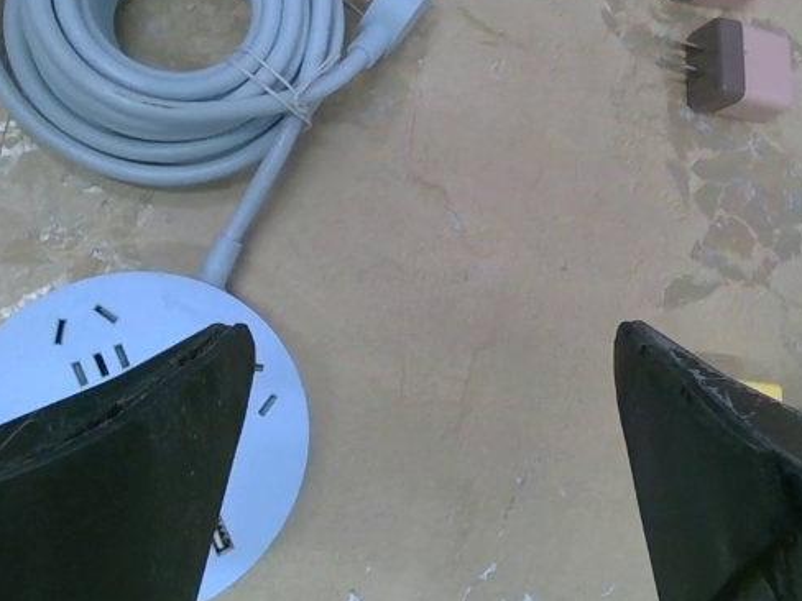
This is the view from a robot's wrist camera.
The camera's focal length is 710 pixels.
**Side offset from my fingertips to the round white socket located at (x=25, y=363) in centimetres? Answer in a sentence.**
The horizontal offset in the image from the tool tip to the round white socket located at (x=25, y=363) is 12.5 cm to the left.

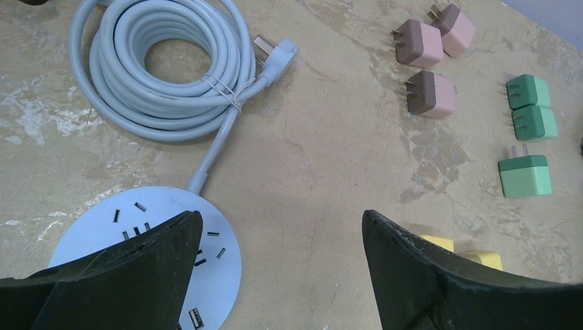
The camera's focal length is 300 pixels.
**Side offset from my fingertips to the round pale-blue socket disc located at (x=214, y=256) in centimetres? Answer in a sentence.**
The horizontal offset in the image from the tool tip to the round pale-blue socket disc located at (x=214, y=256) is 4.5 cm to the left.

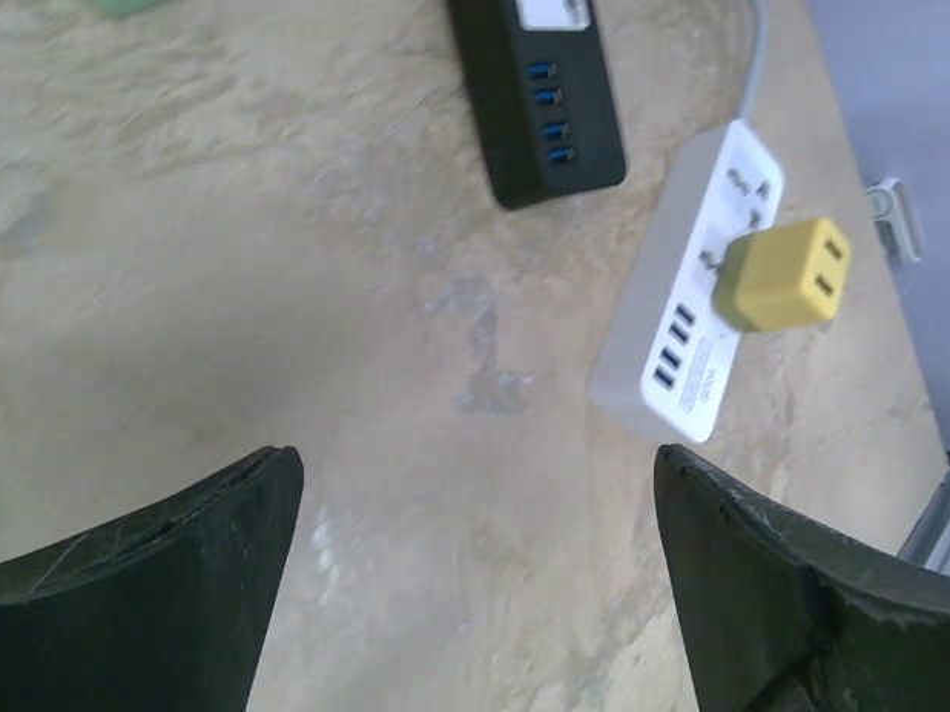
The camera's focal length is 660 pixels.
**Side offset from my fingertips to the yellow plug located at (x=785, y=275) in centimetres? Answer in a sentence.**
The horizontal offset in the image from the tool tip to the yellow plug located at (x=785, y=275) is 11.9 cm to the right.

